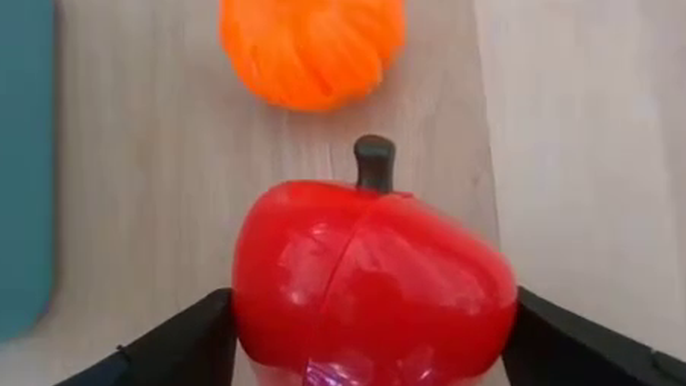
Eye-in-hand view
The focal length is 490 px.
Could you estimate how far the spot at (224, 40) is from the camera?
Close to 12.8 cm.
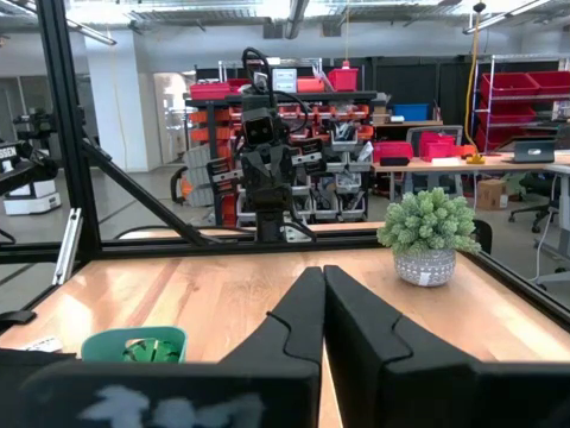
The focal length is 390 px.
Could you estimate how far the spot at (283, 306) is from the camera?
Close to 7.7 cm.
